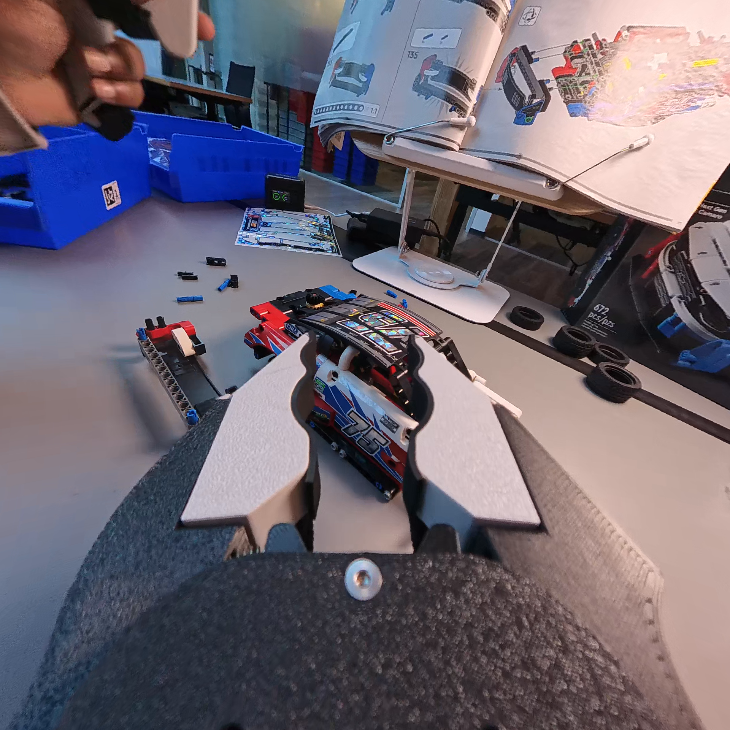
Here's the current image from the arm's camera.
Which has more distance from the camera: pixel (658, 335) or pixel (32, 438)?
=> pixel (658, 335)
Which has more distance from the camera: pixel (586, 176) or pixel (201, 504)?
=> pixel (586, 176)
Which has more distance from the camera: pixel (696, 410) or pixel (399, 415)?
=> pixel (696, 410)
